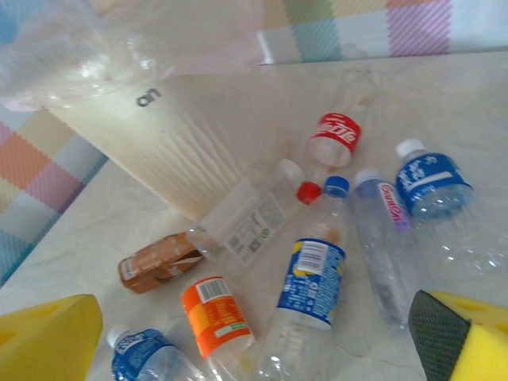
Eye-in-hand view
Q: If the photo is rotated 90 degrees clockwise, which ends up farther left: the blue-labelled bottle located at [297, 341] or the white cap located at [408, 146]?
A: the blue-labelled bottle
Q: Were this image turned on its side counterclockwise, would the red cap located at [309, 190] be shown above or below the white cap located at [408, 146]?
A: below
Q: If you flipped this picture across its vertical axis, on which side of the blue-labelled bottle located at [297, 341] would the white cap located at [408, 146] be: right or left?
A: left
